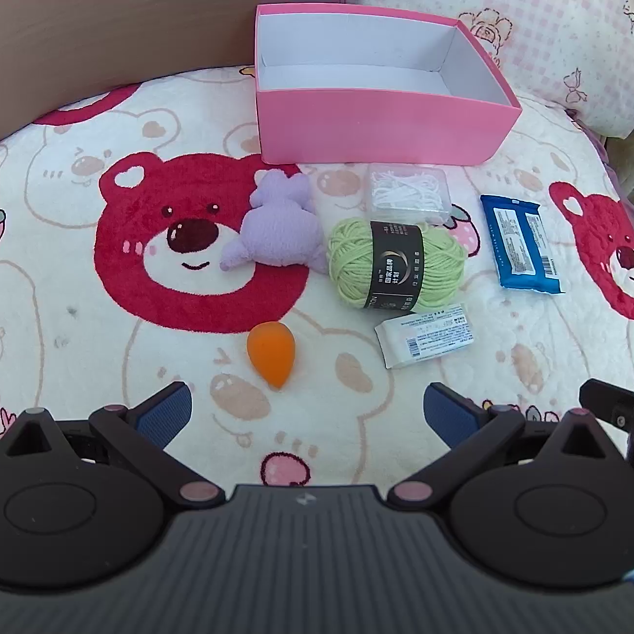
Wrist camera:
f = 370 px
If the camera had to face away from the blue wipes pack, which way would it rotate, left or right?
left
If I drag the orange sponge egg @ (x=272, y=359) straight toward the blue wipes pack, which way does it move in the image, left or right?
right
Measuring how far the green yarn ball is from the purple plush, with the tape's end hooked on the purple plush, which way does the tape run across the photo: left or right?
right
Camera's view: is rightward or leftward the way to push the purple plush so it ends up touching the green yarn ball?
rightward
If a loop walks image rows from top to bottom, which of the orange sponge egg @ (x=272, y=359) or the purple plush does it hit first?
the purple plush
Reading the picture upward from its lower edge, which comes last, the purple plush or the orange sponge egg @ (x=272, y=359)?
the purple plush
